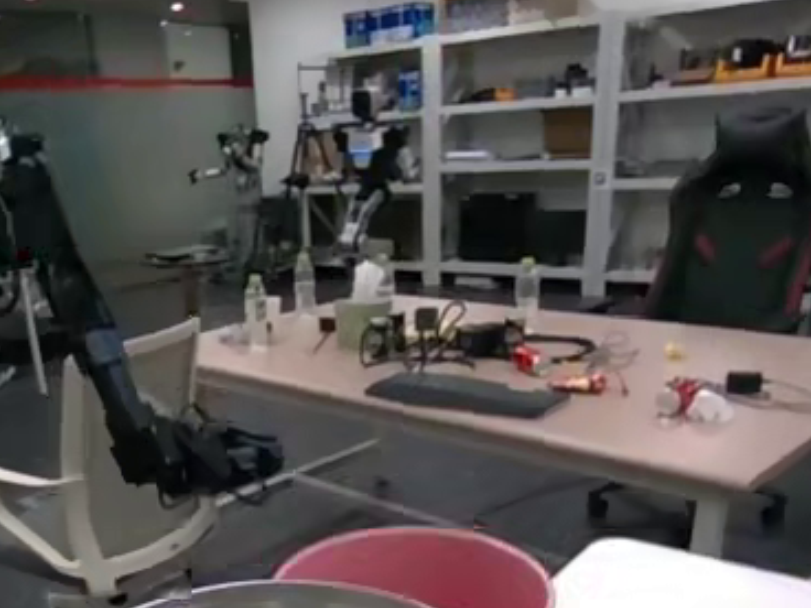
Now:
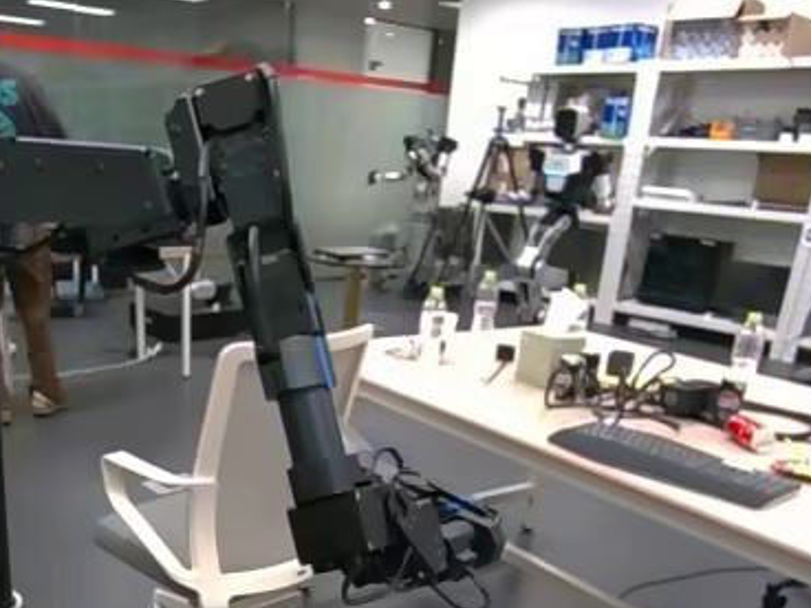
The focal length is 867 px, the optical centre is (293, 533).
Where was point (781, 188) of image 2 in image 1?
[566, 138]
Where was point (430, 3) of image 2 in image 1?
[220, 0]
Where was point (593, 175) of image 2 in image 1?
[396, 148]
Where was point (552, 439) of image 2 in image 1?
[368, 392]
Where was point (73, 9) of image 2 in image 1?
out of view
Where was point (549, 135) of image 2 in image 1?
[350, 116]
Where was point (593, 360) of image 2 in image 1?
[399, 319]
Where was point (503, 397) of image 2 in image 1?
[326, 363]
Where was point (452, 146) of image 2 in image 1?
[264, 137]
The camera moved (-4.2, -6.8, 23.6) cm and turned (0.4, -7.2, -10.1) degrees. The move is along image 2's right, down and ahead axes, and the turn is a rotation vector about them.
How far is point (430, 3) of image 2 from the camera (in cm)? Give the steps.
Same point in image 1: (220, 0)
Lens distortion: small
Without the rotation = (220, 0) rotated by (-0.4, 7.2, 10.1) degrees = (423, 11)
Shift in y = 11 − 3 = 8 px, too small to triangulate
Estimated depth ≈ 723.9 cm
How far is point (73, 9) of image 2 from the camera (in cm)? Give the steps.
Same point in image 1: out of view, so can't triangulate
Estimated depth ≈ 629.9 cm
